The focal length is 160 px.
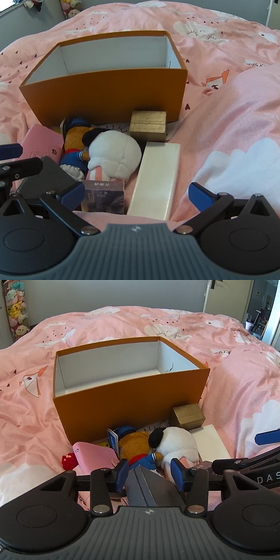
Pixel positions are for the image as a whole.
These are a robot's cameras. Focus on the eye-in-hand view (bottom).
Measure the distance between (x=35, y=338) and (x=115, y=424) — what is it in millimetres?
830

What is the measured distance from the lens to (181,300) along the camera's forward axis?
1.684 m

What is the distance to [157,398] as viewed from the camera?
29.8 cm

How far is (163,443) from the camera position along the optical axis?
0.862 ft

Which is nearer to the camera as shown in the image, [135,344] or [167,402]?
[167,402]

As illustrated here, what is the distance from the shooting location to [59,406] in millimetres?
223

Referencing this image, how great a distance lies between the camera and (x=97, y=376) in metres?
0.450

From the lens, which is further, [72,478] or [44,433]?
[44,433]

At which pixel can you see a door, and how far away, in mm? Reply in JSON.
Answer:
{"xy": [223, 295], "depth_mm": 1513}

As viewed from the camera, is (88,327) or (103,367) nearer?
(103,367)

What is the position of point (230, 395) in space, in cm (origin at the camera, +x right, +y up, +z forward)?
(21.6, 6.0, 33.6)

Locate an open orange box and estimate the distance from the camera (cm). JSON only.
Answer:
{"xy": [127, 409], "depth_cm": 28.7}

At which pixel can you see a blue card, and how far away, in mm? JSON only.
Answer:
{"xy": [113, 440], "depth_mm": 282}

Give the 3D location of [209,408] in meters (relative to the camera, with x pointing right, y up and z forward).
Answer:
(0.168, 0.029, 0.364)

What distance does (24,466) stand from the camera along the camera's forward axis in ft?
0.611

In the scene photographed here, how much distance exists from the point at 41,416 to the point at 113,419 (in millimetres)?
203

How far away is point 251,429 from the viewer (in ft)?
0.895

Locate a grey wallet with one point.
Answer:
(146, 484)

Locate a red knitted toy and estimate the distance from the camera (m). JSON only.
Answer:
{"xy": [69, 461], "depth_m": 0.252}

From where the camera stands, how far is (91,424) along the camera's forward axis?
277mm

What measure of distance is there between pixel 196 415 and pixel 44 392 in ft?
1.313

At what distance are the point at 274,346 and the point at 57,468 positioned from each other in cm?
253.0
